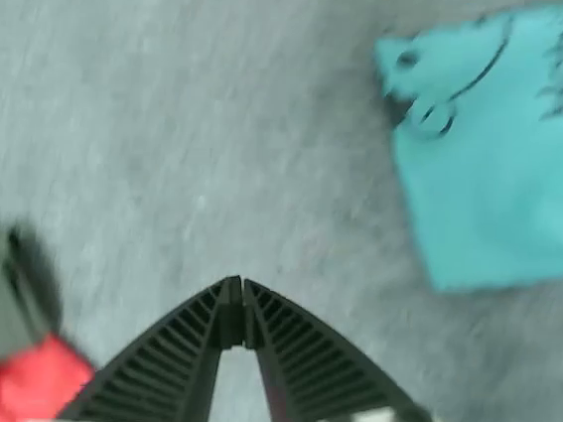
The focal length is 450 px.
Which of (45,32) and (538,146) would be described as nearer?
(538,146)

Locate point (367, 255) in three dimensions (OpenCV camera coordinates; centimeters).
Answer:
(5.2, 2.7, 27.2)

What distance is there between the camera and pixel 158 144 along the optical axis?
288mm

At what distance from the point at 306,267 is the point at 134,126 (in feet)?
0.470

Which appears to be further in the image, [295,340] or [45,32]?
[45,32]

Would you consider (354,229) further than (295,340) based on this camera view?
Yes

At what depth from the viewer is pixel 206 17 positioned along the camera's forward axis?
0.285 m

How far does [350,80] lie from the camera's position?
10.80 inches

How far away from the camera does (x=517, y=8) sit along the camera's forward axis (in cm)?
26.3

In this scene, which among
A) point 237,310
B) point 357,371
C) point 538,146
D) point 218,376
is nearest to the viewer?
point 357,371

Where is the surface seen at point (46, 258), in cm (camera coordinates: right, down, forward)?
(-15.7, 3.2, 29.6)

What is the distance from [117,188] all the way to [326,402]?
0.795 ft

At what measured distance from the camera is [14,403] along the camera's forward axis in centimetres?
27.6

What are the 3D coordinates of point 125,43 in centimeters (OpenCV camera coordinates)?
(-10.2, -10.9, 29.1)

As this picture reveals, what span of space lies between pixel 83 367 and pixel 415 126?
25.5 centimetres

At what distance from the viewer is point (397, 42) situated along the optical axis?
0.890 feet

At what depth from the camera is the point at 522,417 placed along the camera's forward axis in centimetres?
26.2

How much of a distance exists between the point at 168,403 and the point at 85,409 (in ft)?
0.048

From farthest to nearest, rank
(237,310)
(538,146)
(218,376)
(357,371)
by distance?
1. (218,376)
2. (538,146)
3. (237,310)
4. (357,371)

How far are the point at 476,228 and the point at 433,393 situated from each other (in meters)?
0.100

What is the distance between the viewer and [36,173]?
0.977 ft

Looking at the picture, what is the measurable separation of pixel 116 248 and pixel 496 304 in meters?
0.235

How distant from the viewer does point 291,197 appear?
0.909ft
